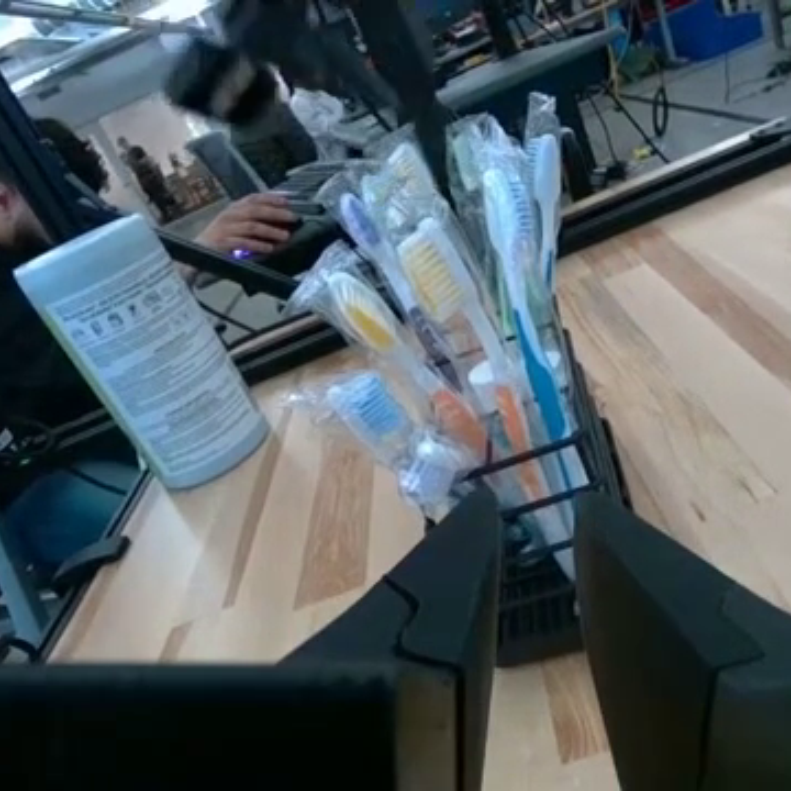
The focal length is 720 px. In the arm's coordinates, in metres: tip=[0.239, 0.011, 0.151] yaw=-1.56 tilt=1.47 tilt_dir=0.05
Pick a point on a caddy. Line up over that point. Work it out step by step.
Caddy: pixel (532, 539)
Spot straight below the gripper: below the picture
Gap right in the picture: about -0.026 m
Gap up in the picture: about 0.124 m
Picture right, in the arm's axes = (cos(yaw), sin(yaw)) = (cos(-1.56), sin(-1.56)) = (0.011, -1.000)
Picture up, in the arm's axes = (-sin(yaw), cos(yaw)) = (1.000, 0.011)
Move = gap right * picture right + gap up * picture up = -0.026 * (0.011, -1.000) + 0.124 * (1.000, 0.011) = (0.124, 0.027) m
Target = tip + move = (0.239, 0.011) + (0.124, 0.027) = (0.363, 0.038) m
Distance to move = sqrt(0.124^2 + 0.027^2) = 0.127 m
Already lined up (within 0.02 m)? 0.127 >= 0.02, so no
